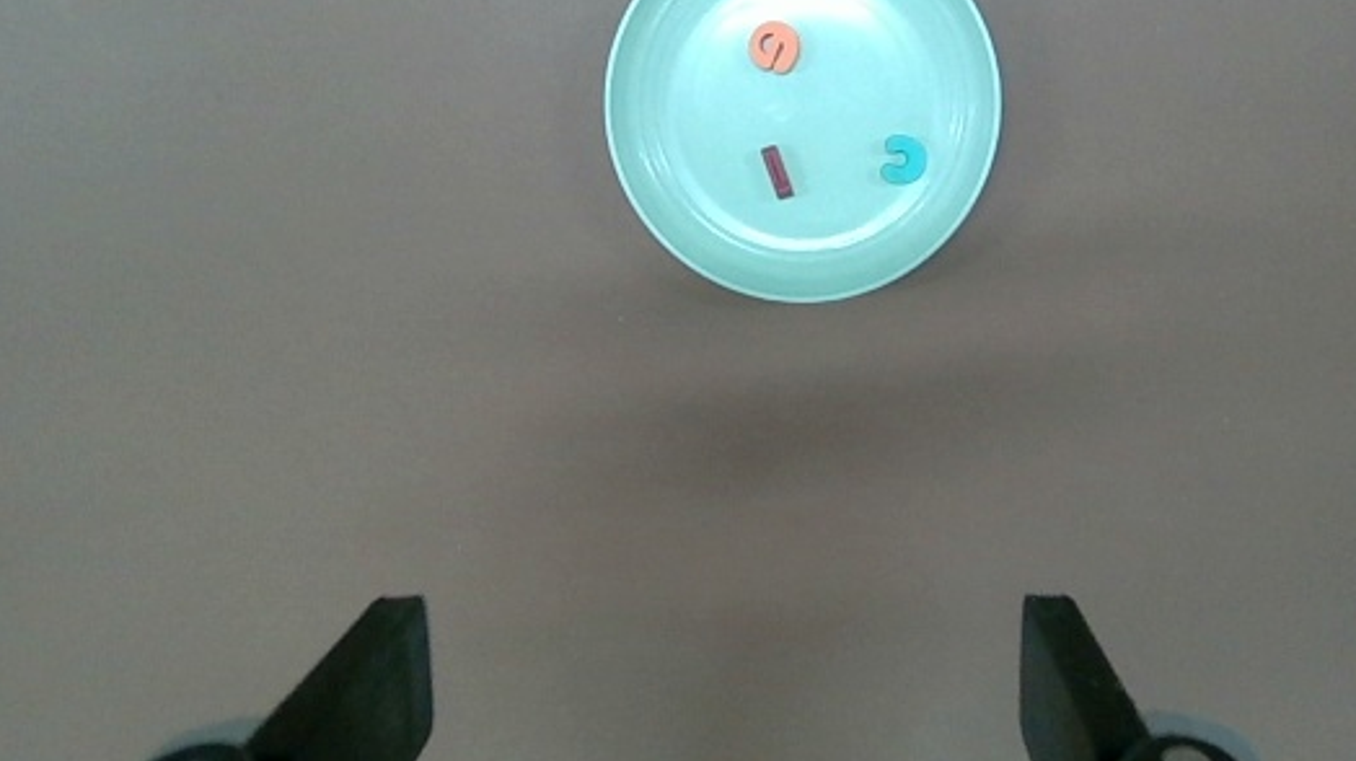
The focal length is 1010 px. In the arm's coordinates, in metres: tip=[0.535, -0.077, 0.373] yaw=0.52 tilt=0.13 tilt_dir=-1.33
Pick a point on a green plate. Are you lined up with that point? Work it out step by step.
Green plate: pixel (811, 177)
Where the gripper would land: (797, 207)
Gap right in the image ≈ 0.008 m
Gap up in the image ≈ 0.015 m
Image right, in the arm's axes = (cos(yaw), sin(yaw)) = (cos(0.52), sin(0.52)) = (0.868, 0.497)
Image up, in the arm's axes = (-sin(yaw), cos(yaw)) = (-0.497, 0.868)
Move = gap right · image right + gap up · image up = 0.008 · (0.868, 0.497) + 0.015 · (-0.497, 0.868) = (-0.001, 0.017) m
Goal = tip + move = (0.535, -0.077) + (-0.001, 0.017) = (0.534, -0.060) m
Length of the move = √((-0.001)² + 0.017²) = 0.017 m
Lined up (within 0.02 m)? 0.017 < 0.02, so yes
